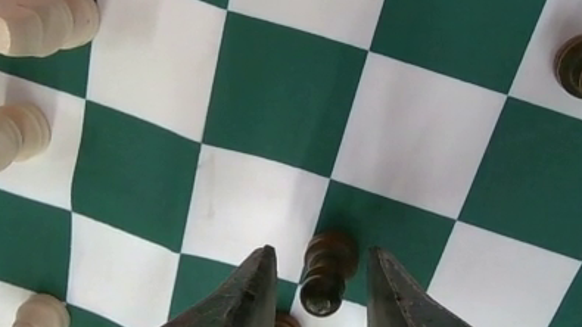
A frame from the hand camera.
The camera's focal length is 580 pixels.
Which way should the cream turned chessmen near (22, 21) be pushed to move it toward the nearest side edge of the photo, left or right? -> left
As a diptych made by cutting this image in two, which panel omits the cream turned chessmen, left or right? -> right
